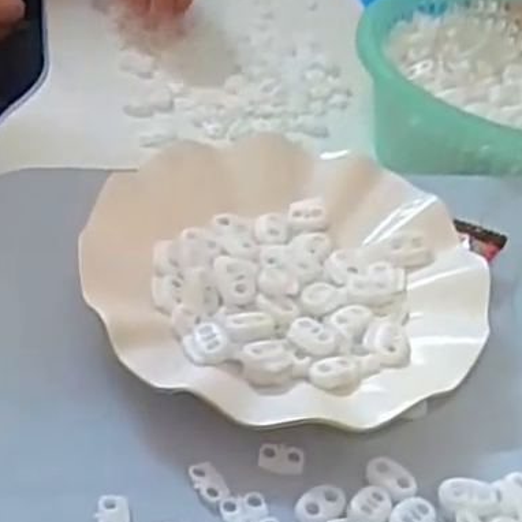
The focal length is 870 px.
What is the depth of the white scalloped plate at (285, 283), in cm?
40.8
